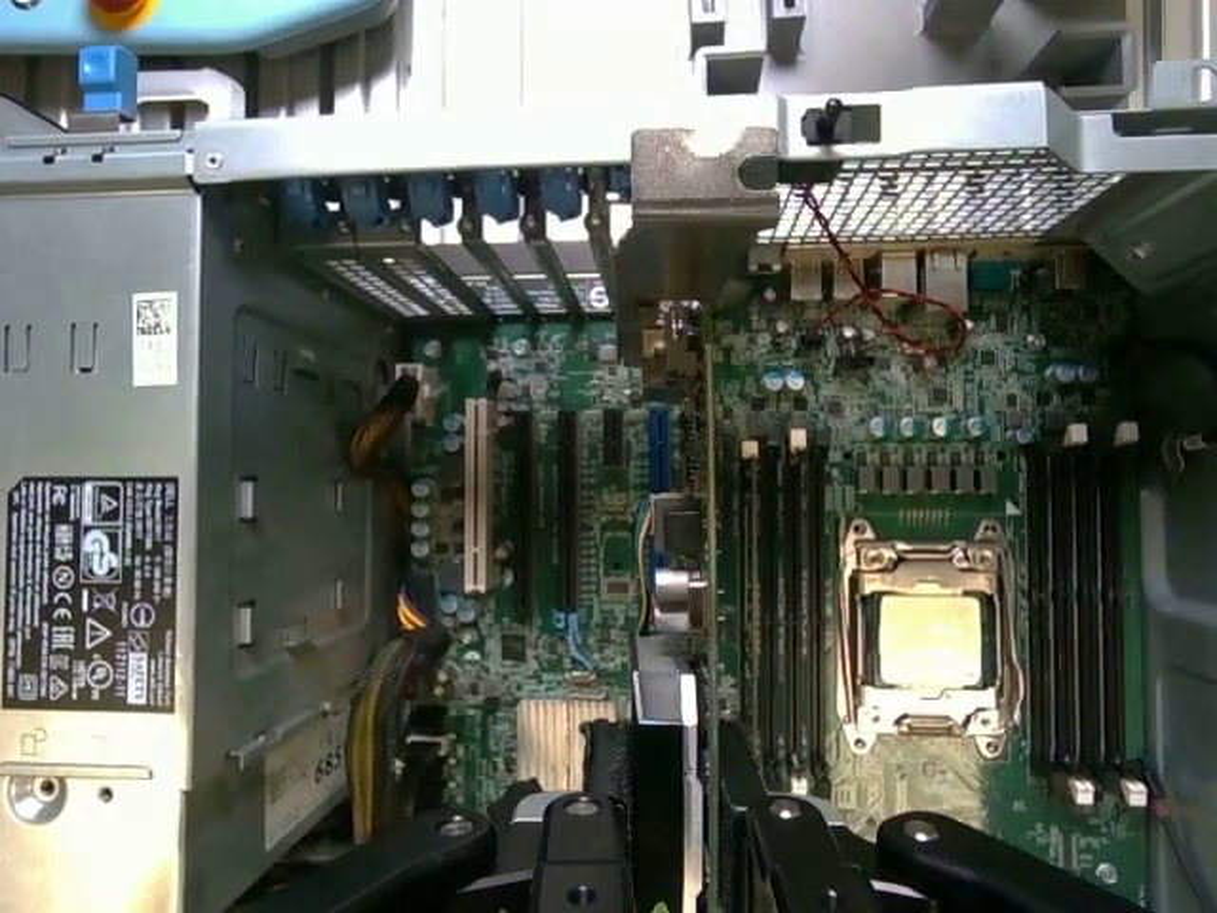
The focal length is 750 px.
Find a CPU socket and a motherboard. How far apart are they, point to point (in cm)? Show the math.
CPU socket: at (927, 655), depth ≈ 32.0 cm
Motherboard: at (919, 495), depth ≈ 32.9 cm
Gap in the image plane ≈ 6.8 cm
Depth gap = 32.9 − 32.0 = 0.9 cm
Straight-line distance = √(gap in the image plane² + depth gap²) = √(6.8² + 0.9²) = 6.9 cm
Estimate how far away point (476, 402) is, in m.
0.33
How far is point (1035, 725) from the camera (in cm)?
31.6
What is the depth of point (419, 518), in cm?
34.4
